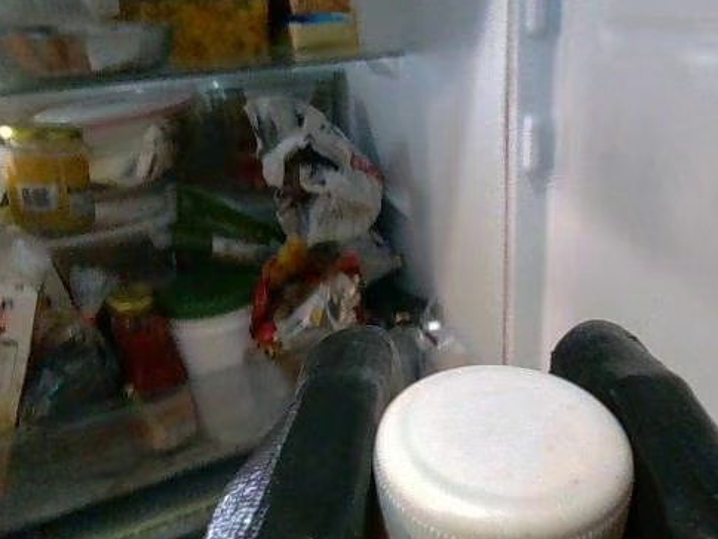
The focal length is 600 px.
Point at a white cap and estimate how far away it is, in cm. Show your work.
Position in the image: (505, 466)
Endpoints: (379, 493), (623, 522)
Span in the image = √((623 − 379)² + (522 − 493)²) = 246 px
Actual span ≈ 2.5 cm
Distance from the camera = focal length × actual span / span in the image = 600 × 2.5 / 246 = 6.1 cm
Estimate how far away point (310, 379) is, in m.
0.077
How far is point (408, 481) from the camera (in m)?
0.062
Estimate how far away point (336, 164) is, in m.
0.549
